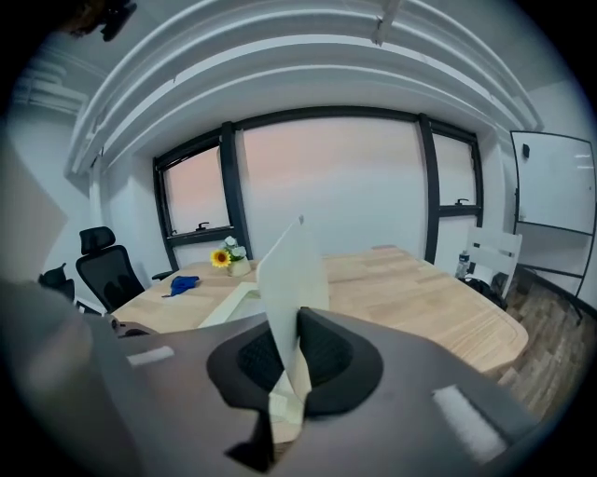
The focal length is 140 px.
<question>How far back from the lens is point <220, 298> (cm)? Reply in plain English.</question>
<answer>The depth is 46 cm.</answer>
<question>What is the distance between the camera and point <197, 243> (cm)? Reply in plain English.</question>
<answer>It's roughly 115 cm from the lens.</answer>
<question>What is the distance between the camera and point <396, 123> (cm)? Reply in plain English.</question>
<answer>Estimated at 85 cm.</answer>
<question>camera distance: point <319, 158> less than point <250, 321>?</question>
<answer>no</answer>
<question>Any idea how far point <220, 298> is from point <250, 321> (cm)? Reply in plain English.</question>
<answer>approx 49 cm</answer>
<question>depth from camera for point <171, 216>
Report lengths in cm. Reply in plain English.</question>
<answer>That's 112 cm.</answer>
<question>Work out how far point <197, 243> is from point <396, 123>. Report lengths in cm. Reply in plain English.</question>
<answer>Looks like 208 cm.</answer>
